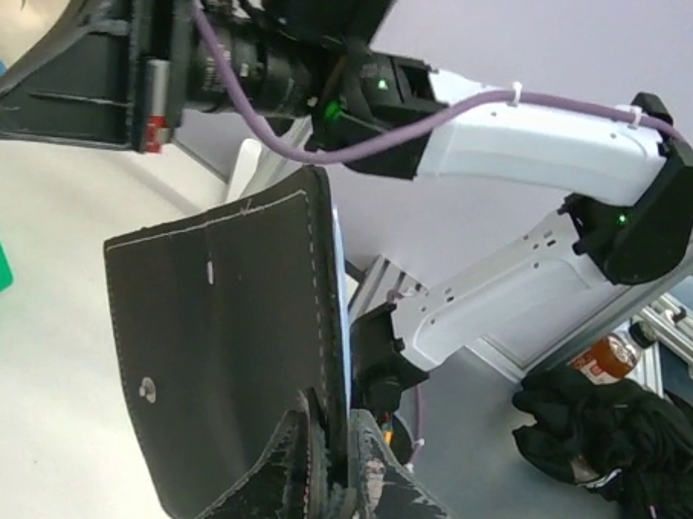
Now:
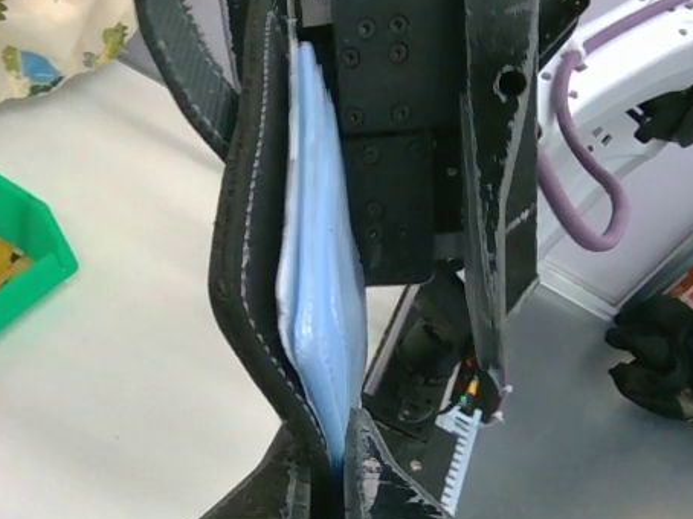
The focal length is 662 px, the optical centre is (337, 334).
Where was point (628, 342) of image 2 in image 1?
[531, 406]
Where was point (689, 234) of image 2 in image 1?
[597, 312]
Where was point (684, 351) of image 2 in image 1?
[580, 420]
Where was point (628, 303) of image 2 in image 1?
[535, 368]
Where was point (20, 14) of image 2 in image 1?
out of view
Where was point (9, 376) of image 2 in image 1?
out of view
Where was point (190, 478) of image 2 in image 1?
[106, 509]
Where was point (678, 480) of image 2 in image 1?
out of view
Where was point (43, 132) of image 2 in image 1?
out of view
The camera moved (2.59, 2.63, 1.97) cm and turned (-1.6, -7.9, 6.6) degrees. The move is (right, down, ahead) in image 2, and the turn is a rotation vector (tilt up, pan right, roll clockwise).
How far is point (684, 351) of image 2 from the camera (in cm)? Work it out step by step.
Same point in image 1: (580, 420)
Lens distortion: small
With the camera's turn undone = (580, 420) rotated by (1.6, 7.9, -6.6) degrees = (697, 371)
Disparity in y = 371 - 351 = 20 px
Pixels from centre = 371 - 334 = 37 px
Depth = (focal length * move down - pixels from centre * move ahead) / disparity = (662 * 2.63 - 37 * 1.97) / 20 = (1741.06 - 72.89) / 20 = 1668.17 / 20 = 83.4 cm
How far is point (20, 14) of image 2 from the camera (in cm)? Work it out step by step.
Same point in image 1: out of view, so can't triangulate
Estimated depth ≈ 63.1 cm
